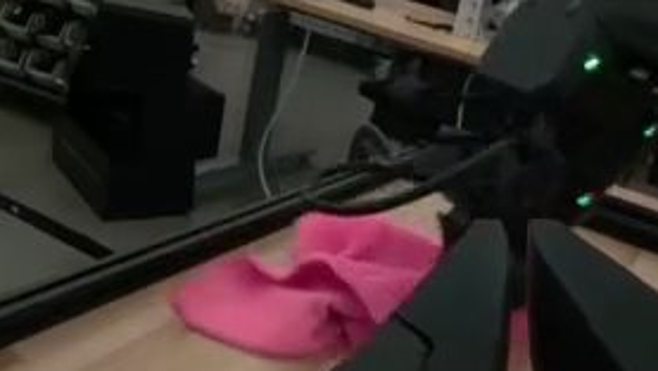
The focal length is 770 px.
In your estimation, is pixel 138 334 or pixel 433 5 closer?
pixel 138 334

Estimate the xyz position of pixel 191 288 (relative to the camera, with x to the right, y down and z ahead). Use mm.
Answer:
(-84, 64, 511)

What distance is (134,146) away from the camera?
252.2 cm

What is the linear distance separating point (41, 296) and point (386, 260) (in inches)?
8.43

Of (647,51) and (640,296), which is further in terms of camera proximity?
(647,51)

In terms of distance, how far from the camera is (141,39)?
242.1 cm

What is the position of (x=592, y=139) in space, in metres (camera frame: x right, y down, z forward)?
(0.154, -0.026, 0.431)

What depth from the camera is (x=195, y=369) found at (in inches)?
17.37

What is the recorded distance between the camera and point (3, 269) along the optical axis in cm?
217.9

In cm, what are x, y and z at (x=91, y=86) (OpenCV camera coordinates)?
(-73.8, -31.7, 257.4)

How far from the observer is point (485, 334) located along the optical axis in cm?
7.1

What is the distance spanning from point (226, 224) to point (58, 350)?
174mm

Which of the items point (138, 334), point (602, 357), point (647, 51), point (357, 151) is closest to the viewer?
point (602, 357)

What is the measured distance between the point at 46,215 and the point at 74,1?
93.7 centimetres

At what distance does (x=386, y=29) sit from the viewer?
2.27 metres

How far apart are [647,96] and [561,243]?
0.38m

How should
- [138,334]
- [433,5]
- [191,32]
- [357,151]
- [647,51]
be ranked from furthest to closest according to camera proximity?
[433,5] → [191,32] → [357,151] → [138,334] → [647,51]

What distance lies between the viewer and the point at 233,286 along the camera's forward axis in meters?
0.52

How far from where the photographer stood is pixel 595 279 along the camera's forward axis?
81 mm

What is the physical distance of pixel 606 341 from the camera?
0.225 ft

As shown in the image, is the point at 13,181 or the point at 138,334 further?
the point at 13,181

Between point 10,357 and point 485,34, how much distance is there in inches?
85.13
